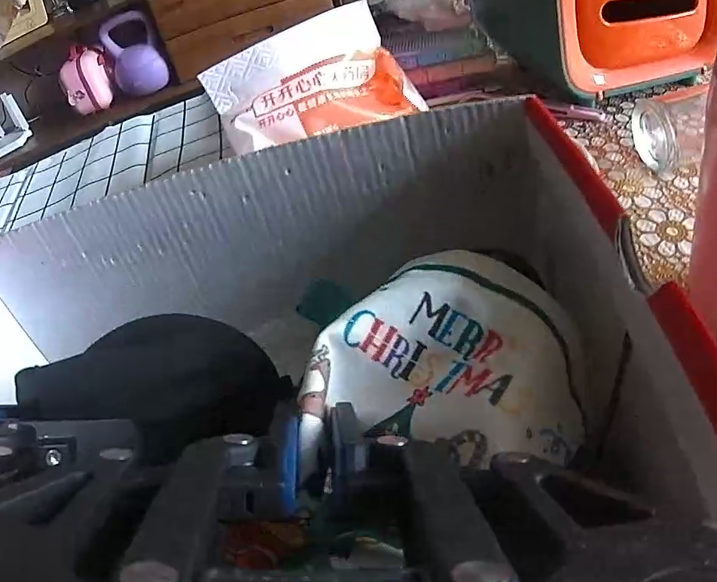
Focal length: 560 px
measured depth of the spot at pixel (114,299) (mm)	258
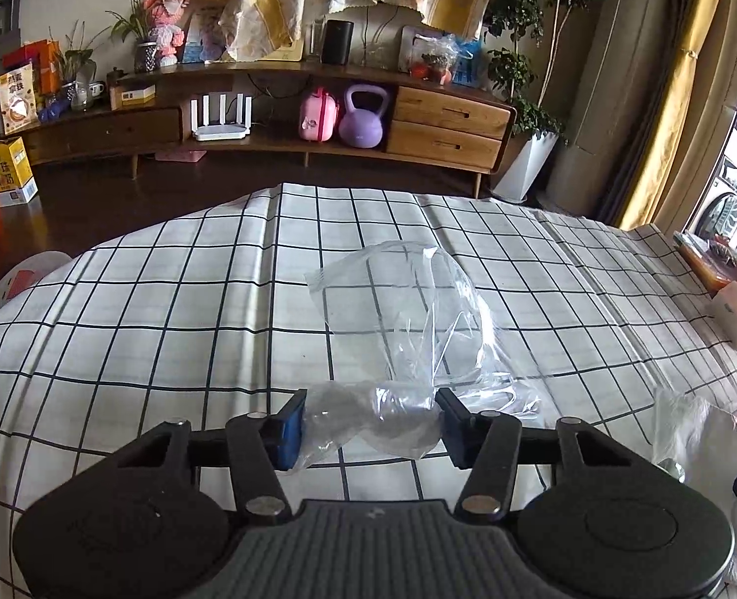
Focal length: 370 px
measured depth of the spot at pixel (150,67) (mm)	1109
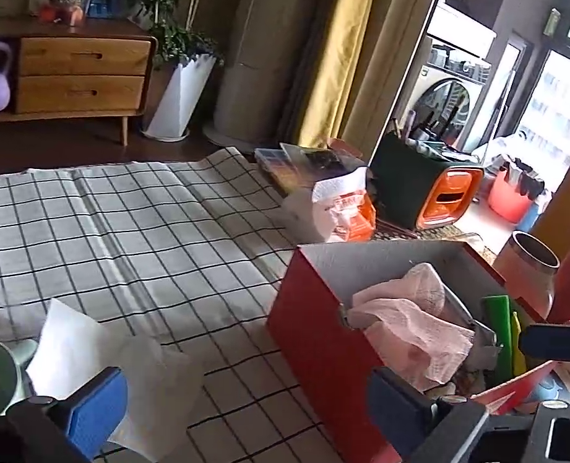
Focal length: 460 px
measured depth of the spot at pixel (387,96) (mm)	1904
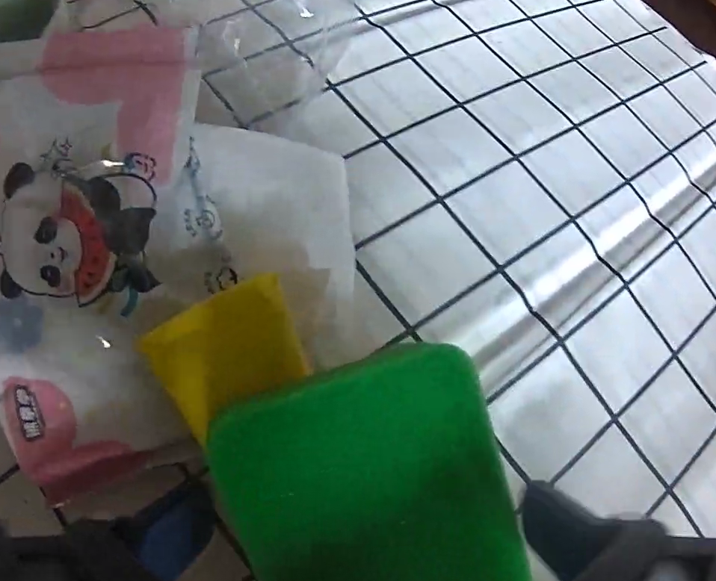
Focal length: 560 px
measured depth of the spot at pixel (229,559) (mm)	159
